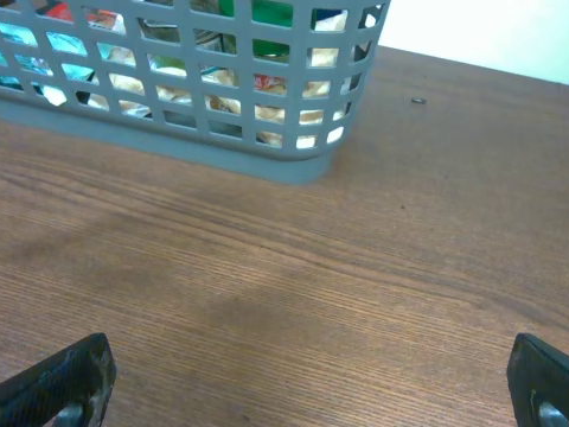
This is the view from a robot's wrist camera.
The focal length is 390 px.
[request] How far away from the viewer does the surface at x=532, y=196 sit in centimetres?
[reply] 34.2 centimetres
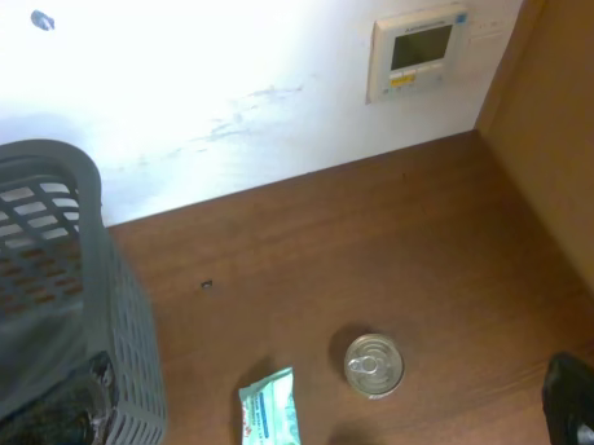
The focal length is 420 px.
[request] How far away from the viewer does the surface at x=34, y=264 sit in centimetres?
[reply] 51.2 centimetres
